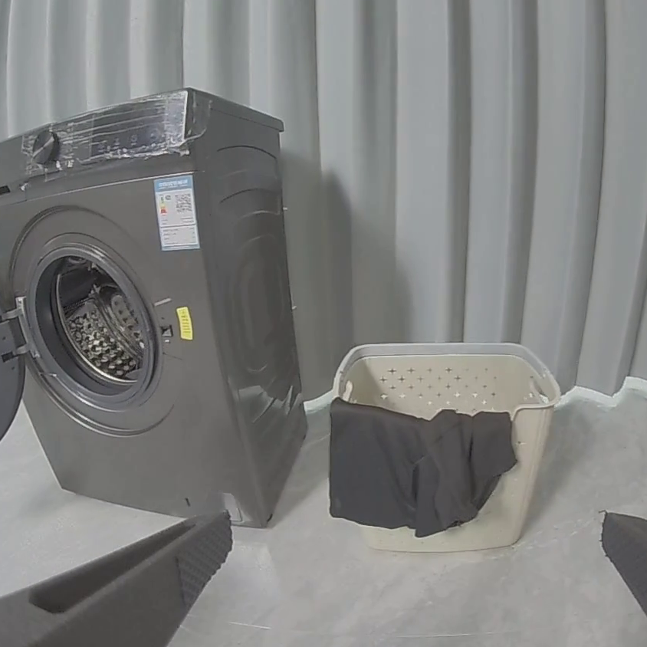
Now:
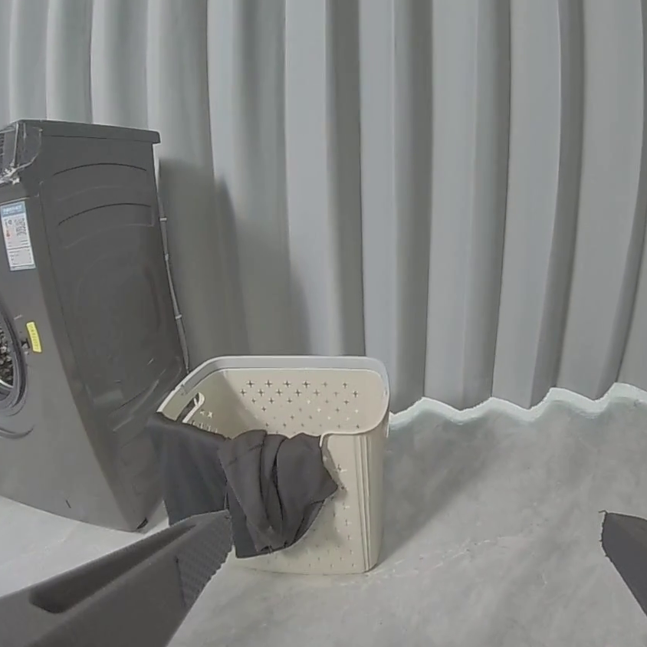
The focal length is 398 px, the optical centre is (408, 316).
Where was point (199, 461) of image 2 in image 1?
[392, 444]
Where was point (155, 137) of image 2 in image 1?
[279, 125]
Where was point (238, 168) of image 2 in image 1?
[356, 161]
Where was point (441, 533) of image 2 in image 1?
[567, 507]
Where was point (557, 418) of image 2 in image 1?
[636, 404]
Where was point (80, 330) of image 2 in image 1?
[233, 317]
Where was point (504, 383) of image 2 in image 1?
[587, 373]
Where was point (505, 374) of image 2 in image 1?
[589, 364]
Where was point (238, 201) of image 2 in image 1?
[355, 194]
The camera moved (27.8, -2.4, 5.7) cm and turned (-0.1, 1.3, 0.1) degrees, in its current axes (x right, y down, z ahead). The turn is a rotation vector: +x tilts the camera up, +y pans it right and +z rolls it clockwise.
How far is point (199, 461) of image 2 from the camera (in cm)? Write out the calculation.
Same point in image 1: (392, 444)
Lens distortion: too large to triangulate
Estimated depth ≈ 54.0 cm
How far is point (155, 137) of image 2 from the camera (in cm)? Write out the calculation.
Same point in image 1: (279, 125)
Lens distortion: too large to triangulate
Estimated depth ≈ 80.1 cm
